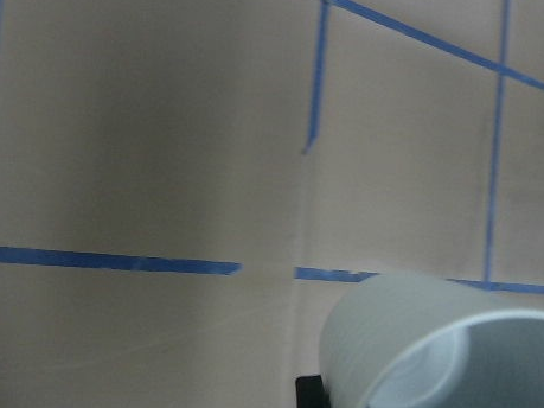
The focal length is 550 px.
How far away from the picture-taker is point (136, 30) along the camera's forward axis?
0.385 m

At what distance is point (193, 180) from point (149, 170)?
34 millimetres

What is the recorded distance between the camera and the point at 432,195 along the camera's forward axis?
544 millimetres

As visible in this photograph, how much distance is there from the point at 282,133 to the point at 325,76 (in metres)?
0.067

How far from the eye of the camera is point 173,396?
406 mm

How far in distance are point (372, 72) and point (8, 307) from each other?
0.350 metres

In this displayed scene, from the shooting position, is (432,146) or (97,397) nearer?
(97,397)

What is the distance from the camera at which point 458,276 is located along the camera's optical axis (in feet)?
1.858

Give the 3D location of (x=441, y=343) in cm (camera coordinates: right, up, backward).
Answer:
(6.5, -5.3, -20.9)

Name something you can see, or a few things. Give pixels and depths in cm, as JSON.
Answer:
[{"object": "cup", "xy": [496, 384], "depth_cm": 18.9}]

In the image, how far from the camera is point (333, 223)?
0.480 metres

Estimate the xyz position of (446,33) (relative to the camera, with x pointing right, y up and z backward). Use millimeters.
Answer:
(174, 170, -549)

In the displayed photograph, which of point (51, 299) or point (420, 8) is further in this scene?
point (420, 8)

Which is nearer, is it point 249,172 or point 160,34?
point 160,34

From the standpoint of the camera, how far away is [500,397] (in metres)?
0.185

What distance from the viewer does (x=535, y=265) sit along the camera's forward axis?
63.5 cm

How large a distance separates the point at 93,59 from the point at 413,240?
0.329 meters

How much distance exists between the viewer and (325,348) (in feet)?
0.578
